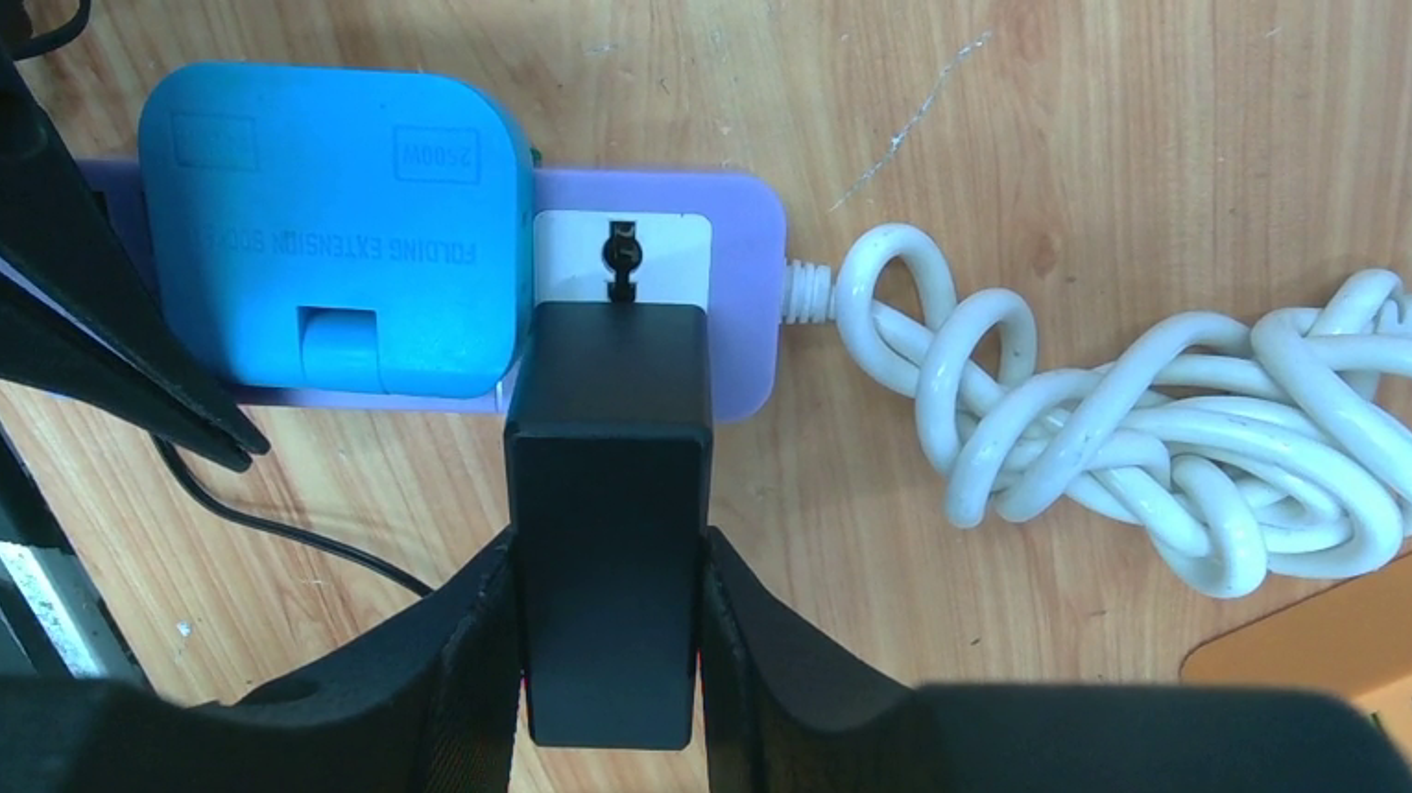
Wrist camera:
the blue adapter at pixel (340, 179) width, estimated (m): 0.065
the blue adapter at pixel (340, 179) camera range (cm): 13.2
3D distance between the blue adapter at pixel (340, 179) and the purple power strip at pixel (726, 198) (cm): 6.7
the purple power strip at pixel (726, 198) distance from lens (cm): 14.6
